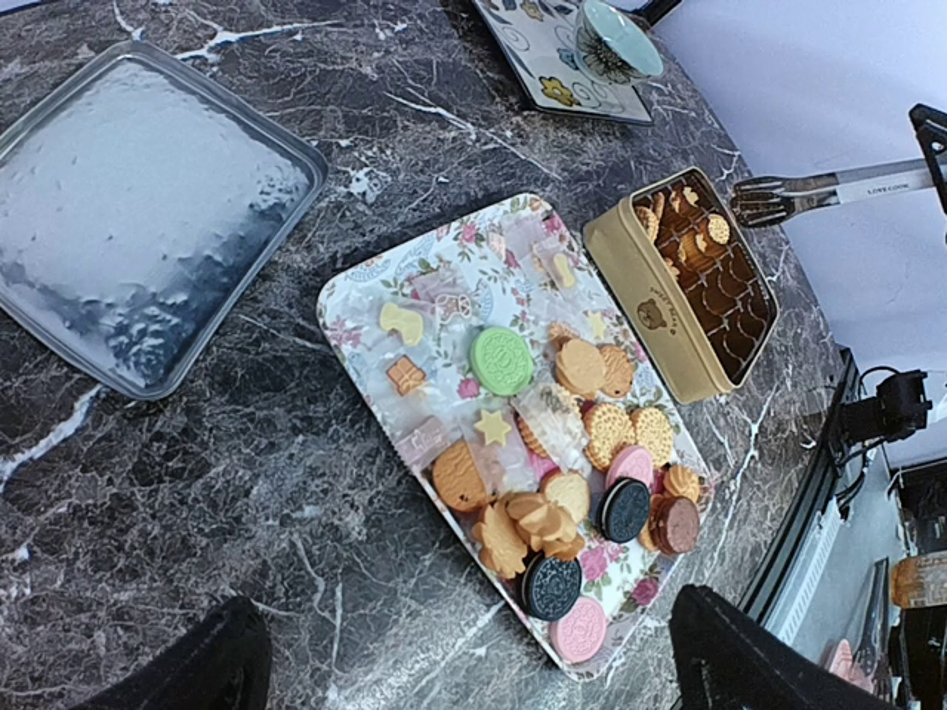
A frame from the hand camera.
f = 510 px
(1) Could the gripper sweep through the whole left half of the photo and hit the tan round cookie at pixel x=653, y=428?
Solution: No.
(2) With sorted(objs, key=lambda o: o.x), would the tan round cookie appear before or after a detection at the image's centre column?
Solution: After.
